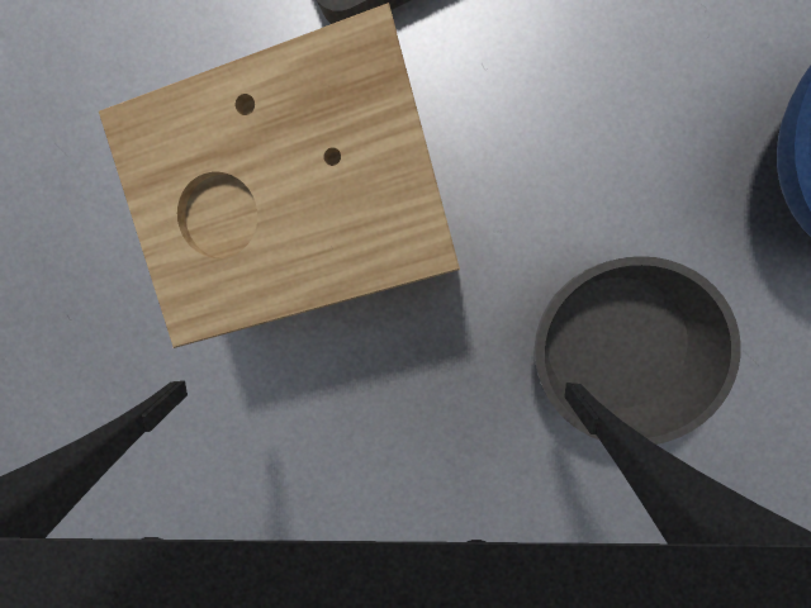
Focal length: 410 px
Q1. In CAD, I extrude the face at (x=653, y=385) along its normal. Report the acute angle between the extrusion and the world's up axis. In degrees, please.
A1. 0

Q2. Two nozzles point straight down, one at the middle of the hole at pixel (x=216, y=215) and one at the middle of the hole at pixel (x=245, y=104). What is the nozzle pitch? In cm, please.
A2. 3.3

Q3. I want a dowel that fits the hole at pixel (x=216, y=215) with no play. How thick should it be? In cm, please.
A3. 2.6

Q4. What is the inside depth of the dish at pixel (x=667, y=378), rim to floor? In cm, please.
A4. 1.6

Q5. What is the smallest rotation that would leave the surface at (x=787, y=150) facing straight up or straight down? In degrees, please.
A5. 82

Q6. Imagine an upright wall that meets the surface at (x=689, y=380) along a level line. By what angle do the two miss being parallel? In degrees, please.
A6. 23

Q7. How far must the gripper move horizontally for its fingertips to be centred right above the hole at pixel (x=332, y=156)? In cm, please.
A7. 6.8

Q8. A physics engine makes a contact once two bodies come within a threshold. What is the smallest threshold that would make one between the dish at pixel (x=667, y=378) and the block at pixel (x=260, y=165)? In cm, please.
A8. 3.2

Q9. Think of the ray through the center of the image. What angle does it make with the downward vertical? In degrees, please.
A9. 9

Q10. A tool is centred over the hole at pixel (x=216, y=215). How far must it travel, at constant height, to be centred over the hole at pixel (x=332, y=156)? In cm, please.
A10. 3.9

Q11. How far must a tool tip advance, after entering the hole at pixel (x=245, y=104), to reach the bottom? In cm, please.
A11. 0.4

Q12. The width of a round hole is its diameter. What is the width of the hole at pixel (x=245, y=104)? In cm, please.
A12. 0.6

